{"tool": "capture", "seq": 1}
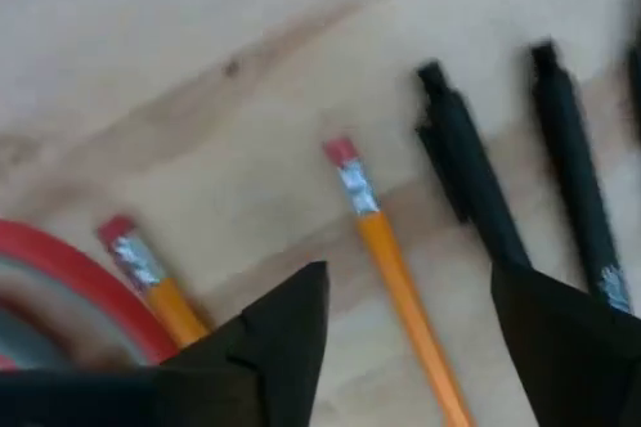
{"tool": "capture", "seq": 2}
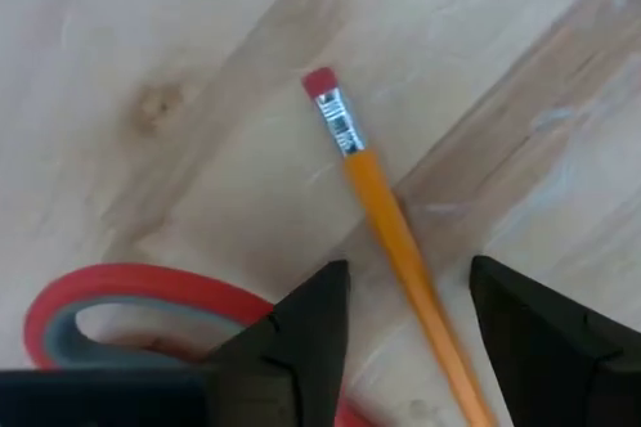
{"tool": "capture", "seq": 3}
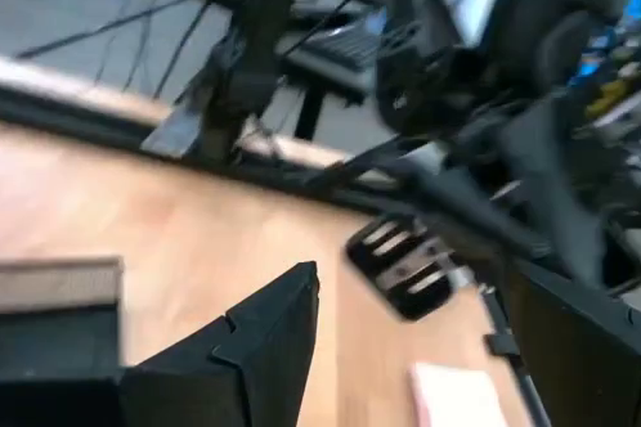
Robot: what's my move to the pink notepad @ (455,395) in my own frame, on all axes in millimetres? 62 millimetres right, 218 millimetres down and 176 millimetres forward.
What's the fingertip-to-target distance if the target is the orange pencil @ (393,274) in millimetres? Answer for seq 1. Approximately 5 millimetres.
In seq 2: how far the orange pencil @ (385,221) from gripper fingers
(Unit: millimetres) Approximately 27 millimetres.
